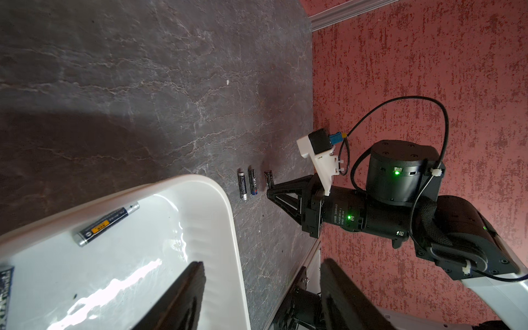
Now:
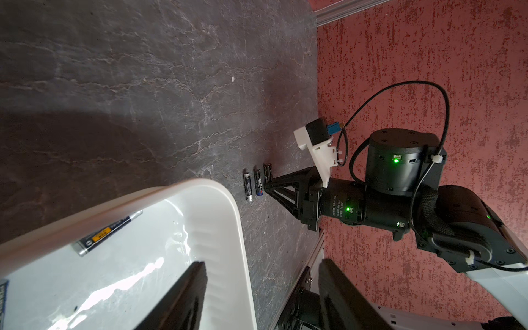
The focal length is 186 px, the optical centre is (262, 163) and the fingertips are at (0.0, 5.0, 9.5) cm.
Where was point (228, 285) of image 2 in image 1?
[222, 280]
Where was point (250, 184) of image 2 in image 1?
[244, 183]
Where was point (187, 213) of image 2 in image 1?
[182, 209]
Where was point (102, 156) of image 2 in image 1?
[102, 154]
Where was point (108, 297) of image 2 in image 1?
[106, 287]
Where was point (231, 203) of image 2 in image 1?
[224, 199]
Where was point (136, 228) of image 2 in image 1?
[133, 223]
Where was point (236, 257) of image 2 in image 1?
[229, 254]
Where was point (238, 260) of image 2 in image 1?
[231, 256]
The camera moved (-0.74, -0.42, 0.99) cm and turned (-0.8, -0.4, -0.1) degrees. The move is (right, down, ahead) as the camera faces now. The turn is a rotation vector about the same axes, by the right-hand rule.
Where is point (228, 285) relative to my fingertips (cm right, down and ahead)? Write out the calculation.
Match in image 1: (222, 280)
Lens distortion: small, but non-square pixels can throw off triangulation
Depth by eye: about 19.1 cm
Right of the camera: about -3.4 cm
Down from the camera: about 11.7 cm
Offset = (right, down, depth) - fingertips = (-3.4, 11.7, 19.1) - (0.0, 5.0, 9.5) = (-3.4, 6.7, 9.6) cm
Between the fingers? no
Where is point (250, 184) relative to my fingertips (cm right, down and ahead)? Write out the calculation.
Match in image 1: (244, 183)
Lens distortion: small
With the camera's turn undone = (244, 183) rotated by (0.8, 0.4, 0.1) degrees = (245, 180)
Shift in x = 245 - 250 = -5 px, too small to triangulate
Depth by eye: about 28.6 cm
Right of the camera: about -1.8 cm
Down from the camera: about 3.0 cm
Offset = (right, down, depth) - fingertips = (-1.8, 3.0, 28.6) - (0.0, 5.0, 9.5) = (-1.8, -2.0, 19.1) cm
Between the fingers? no
